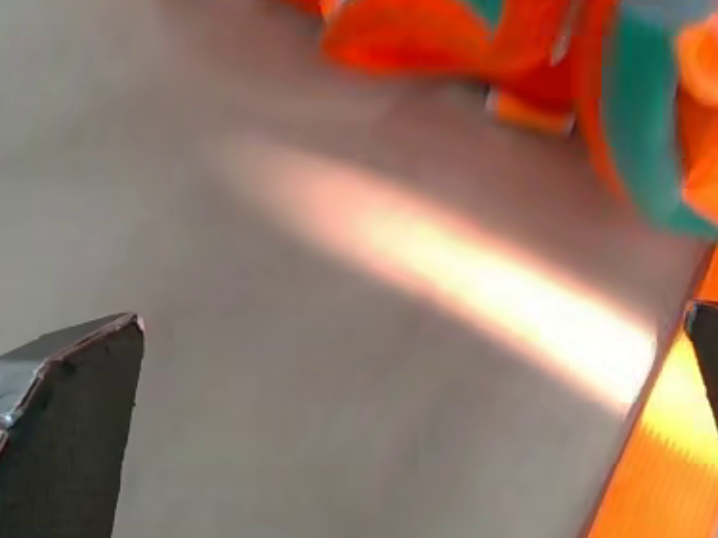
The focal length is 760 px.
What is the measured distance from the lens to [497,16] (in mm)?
151

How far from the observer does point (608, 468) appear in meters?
0.153

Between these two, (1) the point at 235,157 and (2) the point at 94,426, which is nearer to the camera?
(2) the point at 94,426

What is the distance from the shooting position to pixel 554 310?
0.176 m

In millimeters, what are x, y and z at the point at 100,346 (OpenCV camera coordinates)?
(-30, 9, 88)

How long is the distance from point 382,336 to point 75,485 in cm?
9.6

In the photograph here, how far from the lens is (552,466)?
0.153 meters

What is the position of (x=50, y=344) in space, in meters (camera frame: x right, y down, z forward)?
(-0.035, 0.009, 0.086)

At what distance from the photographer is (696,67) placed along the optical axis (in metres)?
0.136

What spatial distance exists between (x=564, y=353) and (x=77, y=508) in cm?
11.8

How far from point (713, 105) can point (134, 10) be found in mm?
166

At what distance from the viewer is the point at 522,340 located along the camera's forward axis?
17.1 cm

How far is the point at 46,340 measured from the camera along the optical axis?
0.293ft

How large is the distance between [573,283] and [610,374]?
2.4 cm

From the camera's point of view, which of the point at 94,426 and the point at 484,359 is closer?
the point at 94,426

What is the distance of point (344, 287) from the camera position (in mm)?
175

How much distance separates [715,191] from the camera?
161 millimetres

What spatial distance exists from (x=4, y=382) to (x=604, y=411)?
4.93 inches

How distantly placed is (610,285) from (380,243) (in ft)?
0.183

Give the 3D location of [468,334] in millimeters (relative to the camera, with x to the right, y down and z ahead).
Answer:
(25, 15, 171)
